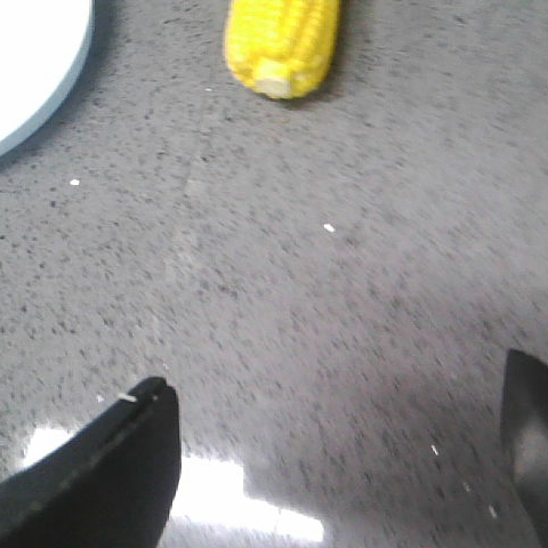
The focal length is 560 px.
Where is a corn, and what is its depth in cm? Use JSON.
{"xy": [280, 40], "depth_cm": 24.7}
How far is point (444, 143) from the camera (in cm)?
27.8
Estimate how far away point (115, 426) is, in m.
0.09
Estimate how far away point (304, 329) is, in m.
0.25
